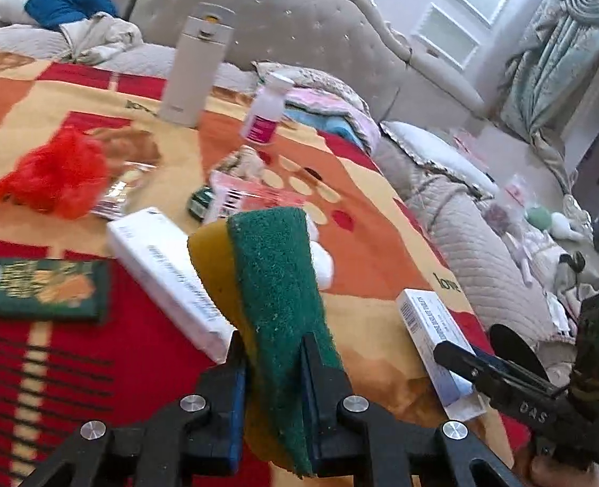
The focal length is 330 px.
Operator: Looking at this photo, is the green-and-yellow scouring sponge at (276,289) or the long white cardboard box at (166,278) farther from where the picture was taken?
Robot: The long white cardboard box.
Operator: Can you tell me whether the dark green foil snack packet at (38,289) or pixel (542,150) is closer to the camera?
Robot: The dark green foil snack packet at (38,289).
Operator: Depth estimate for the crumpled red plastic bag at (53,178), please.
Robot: 18.4 centimetres.
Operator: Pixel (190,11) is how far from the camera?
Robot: 122.0 centimetres.
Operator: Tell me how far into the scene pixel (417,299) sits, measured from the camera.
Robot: 27.4 centimetres.
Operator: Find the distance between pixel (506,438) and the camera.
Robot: 23.7 centimetres.
